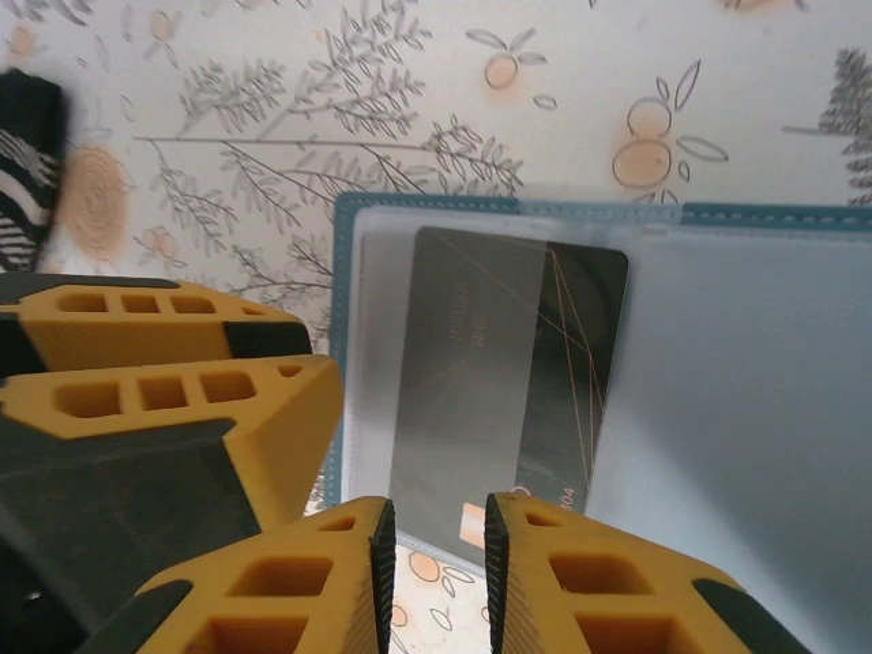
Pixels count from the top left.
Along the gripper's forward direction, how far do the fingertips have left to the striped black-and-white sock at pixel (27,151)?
16.4 cm
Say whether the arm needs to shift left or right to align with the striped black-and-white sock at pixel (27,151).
left
